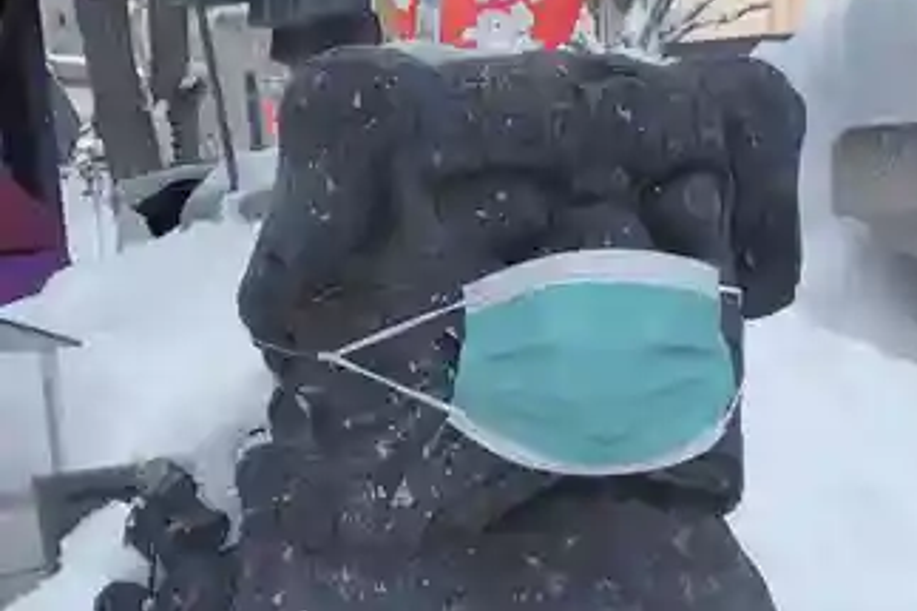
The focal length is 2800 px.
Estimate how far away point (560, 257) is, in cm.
144.2
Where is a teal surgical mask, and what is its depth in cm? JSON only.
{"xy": [586, 362], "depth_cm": 142.9}
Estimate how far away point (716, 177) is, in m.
1.502
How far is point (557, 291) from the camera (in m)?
1.434
